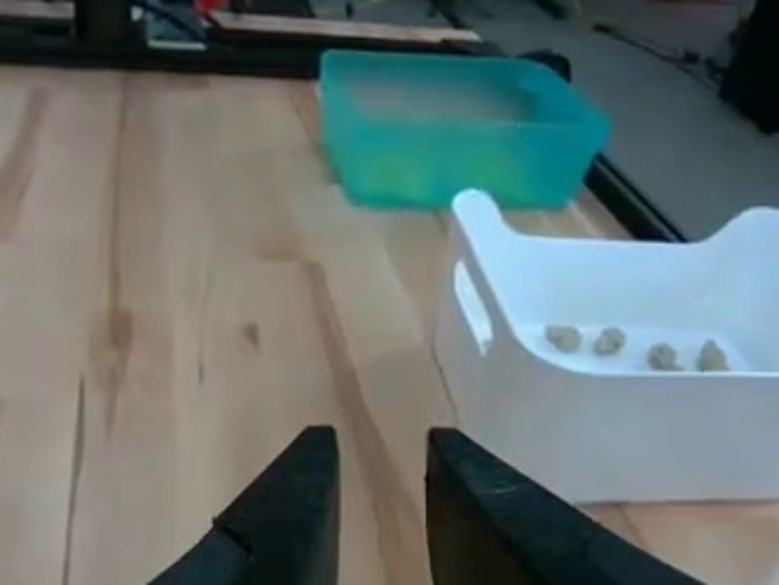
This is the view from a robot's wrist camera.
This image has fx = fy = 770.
Relative to the end effector, the white rectangular plastic bin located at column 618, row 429 falls on the right.
The camera sees the white rectangular plastic bin at a depth of 29.3cm.
